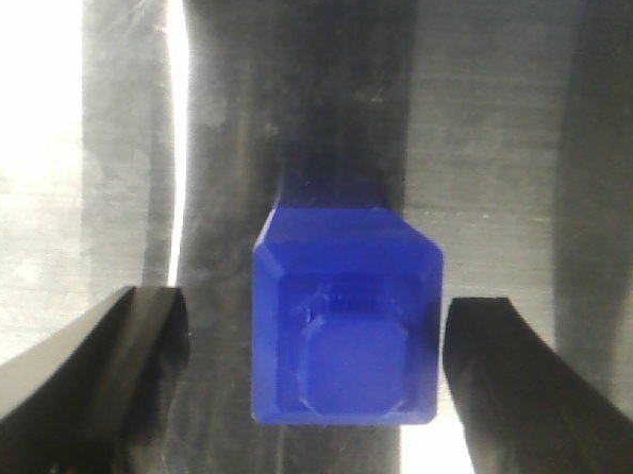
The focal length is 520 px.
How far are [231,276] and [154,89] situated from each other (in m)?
0.071

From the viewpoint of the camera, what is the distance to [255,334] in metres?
0.126

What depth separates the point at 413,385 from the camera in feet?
0.373

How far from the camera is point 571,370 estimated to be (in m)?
0.090

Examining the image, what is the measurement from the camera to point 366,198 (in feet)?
0.615

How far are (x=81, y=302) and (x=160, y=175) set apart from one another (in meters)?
0.054

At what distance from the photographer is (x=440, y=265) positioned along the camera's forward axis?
12.2cm

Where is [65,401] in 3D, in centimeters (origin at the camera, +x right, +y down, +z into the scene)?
(-3.5, 2.3, 7.4)

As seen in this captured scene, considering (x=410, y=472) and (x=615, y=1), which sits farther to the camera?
(x=410, y=472)

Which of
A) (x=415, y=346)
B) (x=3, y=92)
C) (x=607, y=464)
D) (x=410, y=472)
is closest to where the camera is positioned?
(x=607, y=464)

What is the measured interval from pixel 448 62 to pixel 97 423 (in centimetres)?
15.9

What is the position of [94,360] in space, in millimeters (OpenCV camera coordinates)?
(-36, 20, 85)

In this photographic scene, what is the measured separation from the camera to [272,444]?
0.200 meters

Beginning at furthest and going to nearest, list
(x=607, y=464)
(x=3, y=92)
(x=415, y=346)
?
(x=3, y=92) > (x=415, y=346) > (x=607, y=464)

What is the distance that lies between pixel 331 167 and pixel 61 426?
0.131 m

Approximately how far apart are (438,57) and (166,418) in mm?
145

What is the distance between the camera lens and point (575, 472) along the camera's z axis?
7.0cm

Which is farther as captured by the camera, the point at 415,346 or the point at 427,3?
the point at 427,3

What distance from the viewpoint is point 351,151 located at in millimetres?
184

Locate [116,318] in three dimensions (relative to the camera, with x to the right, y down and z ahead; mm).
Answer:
(-37, 15, 98)

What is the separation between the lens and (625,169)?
19.0 cm

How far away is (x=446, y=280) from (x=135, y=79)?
0.131 metres

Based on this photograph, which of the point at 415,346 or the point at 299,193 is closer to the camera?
the point at 415,346
